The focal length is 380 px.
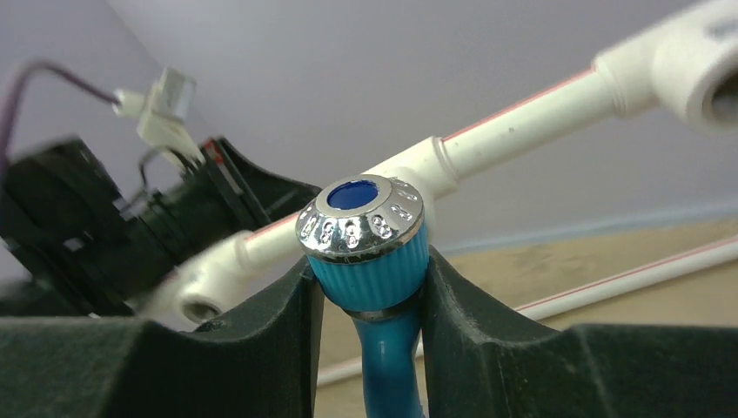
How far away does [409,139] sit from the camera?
2.158 feet

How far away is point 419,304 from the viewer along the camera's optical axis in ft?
0.395

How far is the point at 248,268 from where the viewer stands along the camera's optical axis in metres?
0.251

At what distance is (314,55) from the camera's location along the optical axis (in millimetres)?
615

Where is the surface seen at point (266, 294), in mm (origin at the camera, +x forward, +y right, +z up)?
(95, -28, -20)

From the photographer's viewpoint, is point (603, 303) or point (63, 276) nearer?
point (63, 276)

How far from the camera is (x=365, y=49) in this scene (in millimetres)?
573

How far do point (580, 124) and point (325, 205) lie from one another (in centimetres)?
13.7

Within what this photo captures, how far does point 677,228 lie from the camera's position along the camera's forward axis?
0.523 meters

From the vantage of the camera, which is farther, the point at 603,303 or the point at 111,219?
the point at 603,303

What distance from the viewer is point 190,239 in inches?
11.37

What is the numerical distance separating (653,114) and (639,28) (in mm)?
114

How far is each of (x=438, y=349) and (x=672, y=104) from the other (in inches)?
5.85

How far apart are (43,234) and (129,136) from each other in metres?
0.523

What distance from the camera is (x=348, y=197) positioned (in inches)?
4.51

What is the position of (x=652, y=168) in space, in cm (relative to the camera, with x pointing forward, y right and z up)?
(52.8, 39.0, 6.6)

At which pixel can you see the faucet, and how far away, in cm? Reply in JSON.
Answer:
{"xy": [370, 252], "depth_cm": 9.9}

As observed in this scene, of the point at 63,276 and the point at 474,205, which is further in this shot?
the point at 474,205
